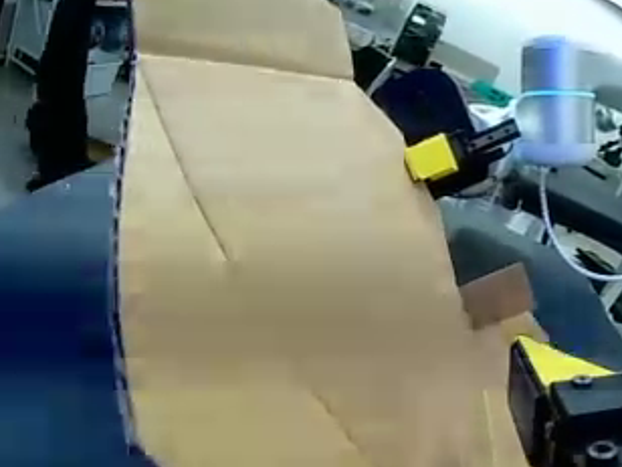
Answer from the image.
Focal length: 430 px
the surface at 598,215–the surface at 481,85 distance:
3.25 m
farther target (the surface at 618,314, the surface at 598,215):
the surface at 618,314
the surface at 481,85 camera distance:
3.94 m
the surface at 618,17 distance to camera:
3.45 m
the surface at 491,23 observed depth:
3.95 m
the surface at 511,11 distance from viewpoint:
3.83 m
the surface at 415,19 range from camera:
3.79 m
real distance the surface at 618,314 to the surface at 491,23:
3.70 m
